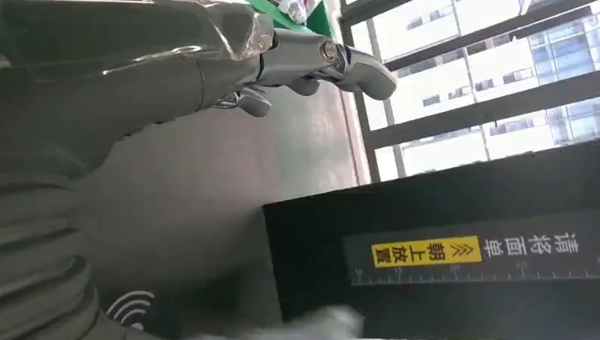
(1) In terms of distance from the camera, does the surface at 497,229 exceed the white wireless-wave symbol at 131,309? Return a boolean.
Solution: True
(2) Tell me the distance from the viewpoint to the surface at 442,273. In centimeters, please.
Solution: Around 28.5 cm.
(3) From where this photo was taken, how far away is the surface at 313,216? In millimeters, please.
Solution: Around 348 mm.
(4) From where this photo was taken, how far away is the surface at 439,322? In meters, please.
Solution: Around 0.285 m.
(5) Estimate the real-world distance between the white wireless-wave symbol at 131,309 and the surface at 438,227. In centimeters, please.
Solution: Around 25.0 cm.
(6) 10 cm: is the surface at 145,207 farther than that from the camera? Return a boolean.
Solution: True
